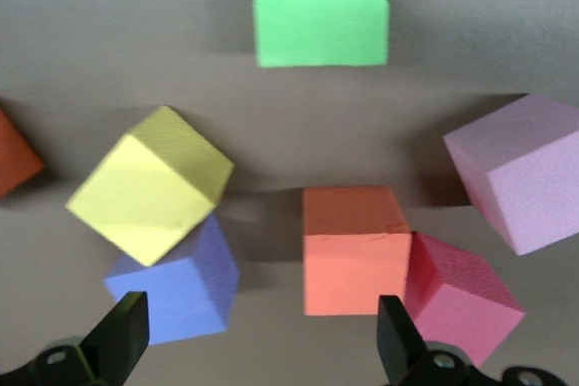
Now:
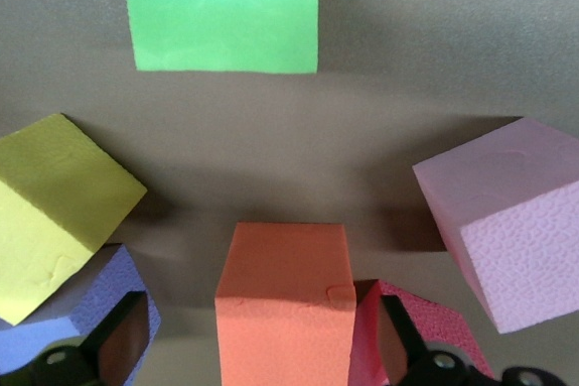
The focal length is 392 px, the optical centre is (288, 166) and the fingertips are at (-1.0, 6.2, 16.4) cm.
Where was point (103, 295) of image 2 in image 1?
[206, 246]
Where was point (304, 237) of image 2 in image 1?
[360, 194]
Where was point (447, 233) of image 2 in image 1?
[473, 183]
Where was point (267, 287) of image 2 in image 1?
[342, 228]
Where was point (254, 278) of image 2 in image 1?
[330, 223]
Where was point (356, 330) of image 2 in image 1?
[410, 258]
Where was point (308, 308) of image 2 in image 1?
[374, 242]
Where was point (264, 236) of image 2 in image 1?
[328, 195]
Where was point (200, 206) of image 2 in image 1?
[274, 175]
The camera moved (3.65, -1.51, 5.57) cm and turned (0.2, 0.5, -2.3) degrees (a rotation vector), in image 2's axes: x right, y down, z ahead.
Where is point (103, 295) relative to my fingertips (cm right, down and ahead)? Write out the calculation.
Match in image 1: (206, 246)
Lens distortion: small
Corrected for the turn = (206, 246) rotated by (-0.2, -0.5, 2.3) degrees = (199, 244)
Parallax in x = 199 − 103 = 96 px
Pixels from centre = 199 − 288 = -89 px
Depth = (focal length × move right − pixels from centre × move ahead) ÷ parallax = (392 × 3.65 − (-89) × 5.57) ÷ 96 = (1430.8 − (-495.73)) ÷ 96 = 1926.53 ÷ 96 = 20.1 cm
Right of the camera = (x − centre x) × depth ÷ focal length = (103 − 288) × 20.1 ÷ 392 = -9.5 cm
Down from the camera = (y − centre y) × depth ÷ focal length = (295 − 166) × 20.1 ÷ 392 = 6.6 cm
Offset = (right, down, depth) − fingertips = (-9.5, 6.6, 20.1) − (-1.0, 6.2, 16.4) = (-8.5, 0.4, 3.7) cm
Between the fingers? no
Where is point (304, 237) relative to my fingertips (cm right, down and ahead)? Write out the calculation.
Match in image 1: (360, 194)
Lens distortion: small
Corrected for the turn = (360, 194) rotated by (-0.2, -0.5, 2.3) degrees = (355, 198)
Parallax in x = 355 − 304 = 51 px
Pixels from centre = 355 − 288 = 67 px
Depth = (focal length × move right − pixels from centre × move ahead) ÷ parallax = (392 × 3.65 − 67 × 5.57) ÷ 51 = (1430.8 − 373.19) ÷ 51 = 1057.61 ÷ 51 = 20.7 cm
Right of the camera = (x − centre x) × depth ÷ focal length = (304 − 288) × 20.7 ÷ 392 = 0.8 cm
Down from the camera = (y − centre y) × depth ÷ focal length = (237 − 166) × 20.7 ÷ 392 = 3.7 cm
Offset = (right, down, depth) − fingertips = (0.8, 3.7, 20.7) − (-1.0, 6.2, 16.4) = (1.8, -2.5, 4.3) cm
Between the fingers? no
